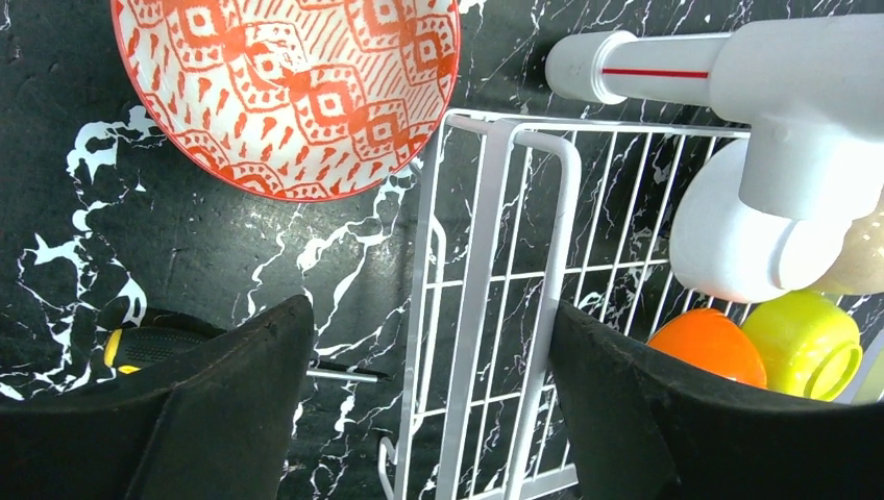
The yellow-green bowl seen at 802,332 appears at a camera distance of 33.6 cm.
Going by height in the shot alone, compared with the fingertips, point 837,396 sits lower.
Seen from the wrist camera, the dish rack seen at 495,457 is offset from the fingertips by 5.4 cm to the right.
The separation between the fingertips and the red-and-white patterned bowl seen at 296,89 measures 12.3 cm.
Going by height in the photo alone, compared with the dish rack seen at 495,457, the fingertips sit higher.
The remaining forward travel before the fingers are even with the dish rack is 2.8 cm.
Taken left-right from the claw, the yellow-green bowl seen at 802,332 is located 28.0 cm to the right.
